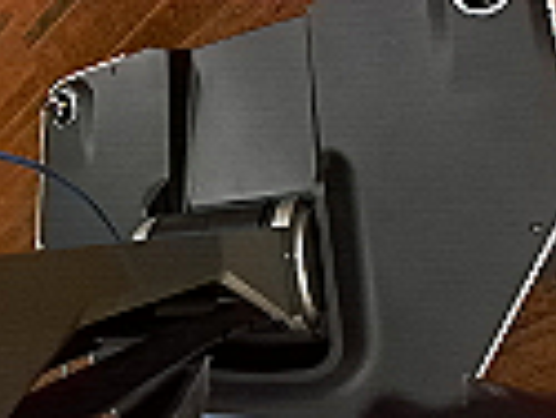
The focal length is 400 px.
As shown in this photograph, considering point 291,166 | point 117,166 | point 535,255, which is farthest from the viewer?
point 117,166

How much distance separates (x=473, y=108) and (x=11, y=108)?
3.091 feet

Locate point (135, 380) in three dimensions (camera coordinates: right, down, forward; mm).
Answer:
(-54, 66, 153)

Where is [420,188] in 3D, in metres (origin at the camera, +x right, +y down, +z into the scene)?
(0.133, -0.019, 0.377)

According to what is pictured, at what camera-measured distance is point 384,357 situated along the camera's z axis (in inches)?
13.91

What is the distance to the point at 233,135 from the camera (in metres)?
0.511

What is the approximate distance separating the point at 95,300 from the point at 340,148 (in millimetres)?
299

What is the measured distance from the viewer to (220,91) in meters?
0.534

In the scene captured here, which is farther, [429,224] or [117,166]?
[117,166]

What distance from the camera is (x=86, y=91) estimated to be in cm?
55.7

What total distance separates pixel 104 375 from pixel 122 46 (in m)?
0.792

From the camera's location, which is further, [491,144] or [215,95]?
[215,95]

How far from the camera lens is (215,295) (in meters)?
0.258

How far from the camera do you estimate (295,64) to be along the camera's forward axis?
48.7cm

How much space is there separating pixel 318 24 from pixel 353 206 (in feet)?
0.690

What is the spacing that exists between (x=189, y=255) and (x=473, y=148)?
0.285m

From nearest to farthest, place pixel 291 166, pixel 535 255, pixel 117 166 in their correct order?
pixel 535 255, pixel 291 166, pixel 117 166

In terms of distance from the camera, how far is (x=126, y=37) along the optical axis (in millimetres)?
785

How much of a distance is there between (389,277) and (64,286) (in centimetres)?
28.5

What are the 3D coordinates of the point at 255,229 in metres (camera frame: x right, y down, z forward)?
(-0.017, 0.015, 0.309)

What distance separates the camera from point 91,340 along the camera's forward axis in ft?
0.647

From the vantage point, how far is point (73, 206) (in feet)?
1.790

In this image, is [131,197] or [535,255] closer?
[535,255]
